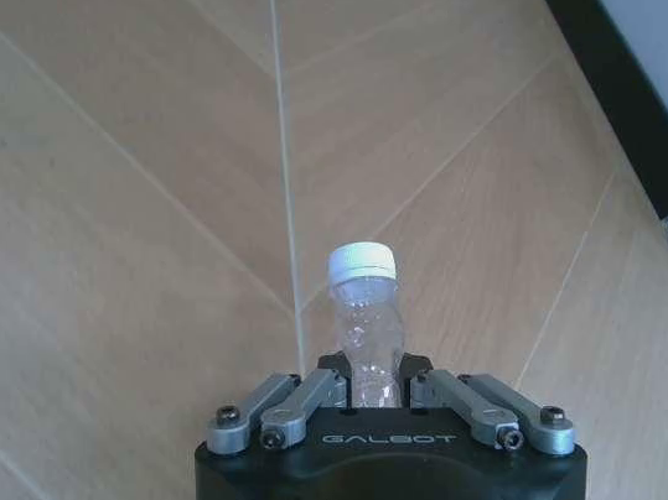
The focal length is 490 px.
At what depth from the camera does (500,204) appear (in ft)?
1.345

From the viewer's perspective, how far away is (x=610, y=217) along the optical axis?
1.565ft

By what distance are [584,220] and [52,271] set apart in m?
0.437

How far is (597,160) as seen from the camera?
20.65 inches

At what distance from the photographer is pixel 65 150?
0.272 metres

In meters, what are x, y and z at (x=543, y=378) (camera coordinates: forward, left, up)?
(0.339, -0.150, -0.092)

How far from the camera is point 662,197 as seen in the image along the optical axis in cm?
51.7

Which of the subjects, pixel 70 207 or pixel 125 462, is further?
pixel 70 207

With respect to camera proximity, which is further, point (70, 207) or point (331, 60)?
point (331, 60)

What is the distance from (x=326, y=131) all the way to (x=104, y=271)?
18.7cm

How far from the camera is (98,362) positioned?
0.229 m

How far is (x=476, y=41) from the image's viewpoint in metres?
0.530

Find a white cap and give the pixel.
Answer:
(363, 261)

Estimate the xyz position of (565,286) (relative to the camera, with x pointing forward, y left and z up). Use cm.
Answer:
(39.7, -19.4, -3.1)

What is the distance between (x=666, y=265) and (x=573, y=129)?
17.6cm

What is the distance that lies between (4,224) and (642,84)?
639 millimetres

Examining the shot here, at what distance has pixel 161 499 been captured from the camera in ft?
0.700

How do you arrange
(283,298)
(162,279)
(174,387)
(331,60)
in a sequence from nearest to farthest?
(174,387) < (162,279) < (283,298) < (331,60)
